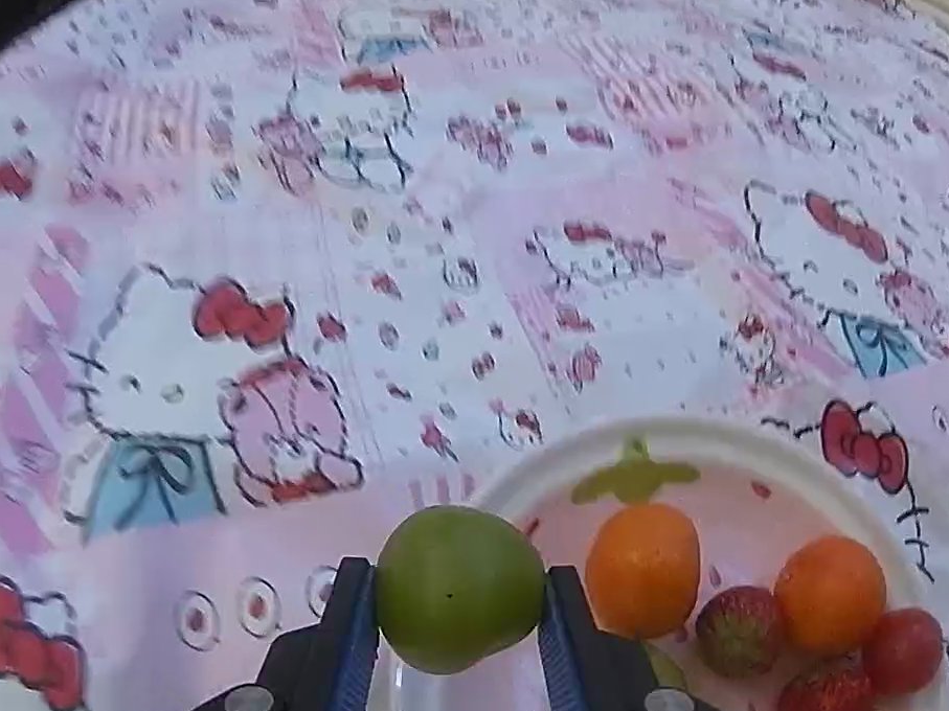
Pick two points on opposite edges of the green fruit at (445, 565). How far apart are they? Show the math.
Actual span ~ 2.8 cm
Edges: (418, 511), (490, 653)
Span in the image = sqrt((490 - 418)**2 + (653 - 511)**2) = 159 px
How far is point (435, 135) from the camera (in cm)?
34.1
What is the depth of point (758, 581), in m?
0.22
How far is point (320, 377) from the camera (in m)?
0.23
